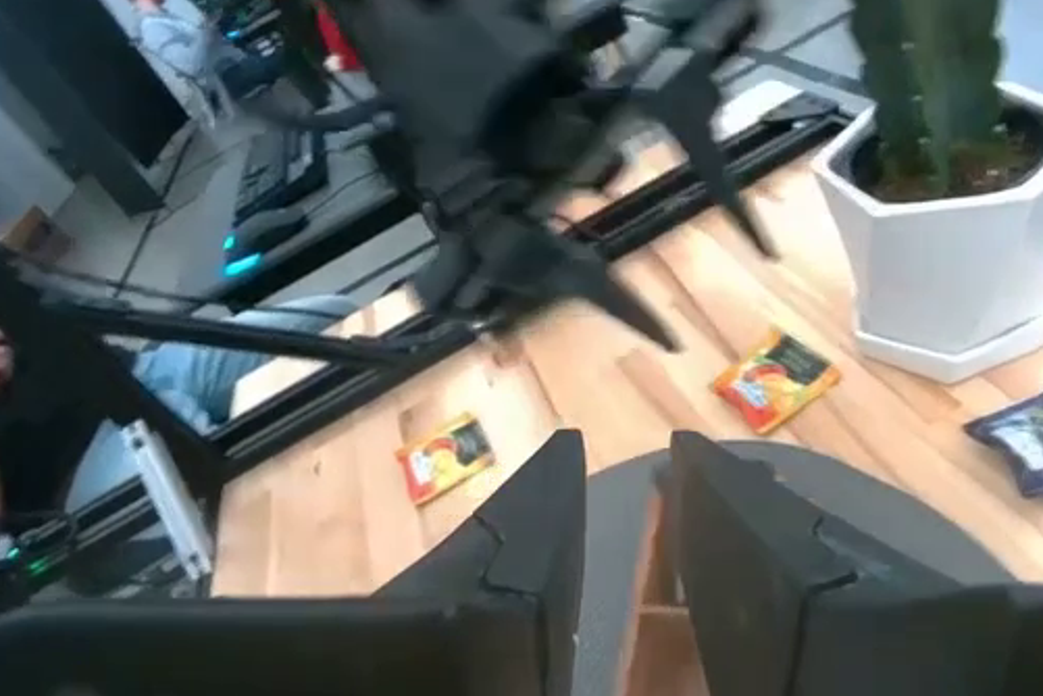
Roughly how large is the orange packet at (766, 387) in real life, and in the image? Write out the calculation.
Actual size ~ 7.2 cm
Opposite edges: (739, 412), (810, 350)
Size in pixels = sqrt((810 - 739)**2 + (412 - 350)**2) = 94 px
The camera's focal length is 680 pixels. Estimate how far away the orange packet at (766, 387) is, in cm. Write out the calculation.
Depth = focal length * actual size / size in pixels = 680 * 7.2 / 94 = 52.1 cm
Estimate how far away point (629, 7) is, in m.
0.889
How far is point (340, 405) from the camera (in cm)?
67.7
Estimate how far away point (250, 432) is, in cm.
70.1
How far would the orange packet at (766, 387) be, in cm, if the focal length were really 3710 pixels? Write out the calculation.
Depth = focal length * actual size / size in pixels = 3710 * 7.2 / 94 = 284.2 cm
